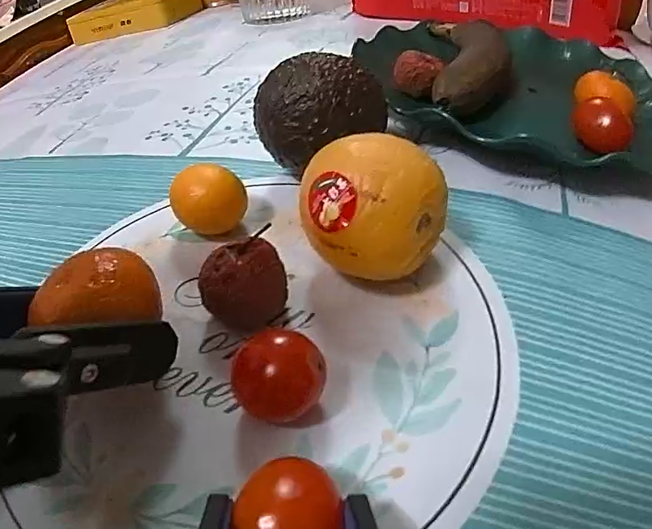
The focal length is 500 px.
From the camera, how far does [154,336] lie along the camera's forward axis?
136mm

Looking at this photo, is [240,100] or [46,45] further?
[46,45]

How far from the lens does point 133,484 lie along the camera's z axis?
0.130 meters

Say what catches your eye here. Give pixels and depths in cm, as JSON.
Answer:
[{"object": "dark lychee", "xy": [245, 283], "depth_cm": 16.2}, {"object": "avocado", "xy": [319, 103], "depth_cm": 20.6}, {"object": "red cherry tomato", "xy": [287, 516], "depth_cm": 10.0}, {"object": "small mandarin", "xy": [208, 198], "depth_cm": 20.1}, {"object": "sticker", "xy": [333, 203], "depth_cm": 16.1}]

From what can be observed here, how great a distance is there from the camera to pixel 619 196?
0.741 feet

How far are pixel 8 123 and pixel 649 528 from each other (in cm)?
56.2

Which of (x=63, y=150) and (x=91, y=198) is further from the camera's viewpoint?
(x=63, y=150)

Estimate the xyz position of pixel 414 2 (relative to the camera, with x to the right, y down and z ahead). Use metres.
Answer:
(0.095, -0.280, 0.465)

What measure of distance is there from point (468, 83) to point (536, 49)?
0.162 meters

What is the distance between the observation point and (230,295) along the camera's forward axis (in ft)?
0.531

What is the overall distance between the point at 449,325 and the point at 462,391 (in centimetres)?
2.7

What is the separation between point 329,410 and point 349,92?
0.135 meters

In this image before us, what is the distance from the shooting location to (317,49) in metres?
0.414

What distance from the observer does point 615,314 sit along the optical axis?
0.168m

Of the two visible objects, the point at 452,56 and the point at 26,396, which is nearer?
the point at 26,396

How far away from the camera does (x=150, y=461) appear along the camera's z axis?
137 millimetres

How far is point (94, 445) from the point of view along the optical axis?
14.2 cm

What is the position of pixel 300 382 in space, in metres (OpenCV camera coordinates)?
(-0.007, 0.032, 0.133)
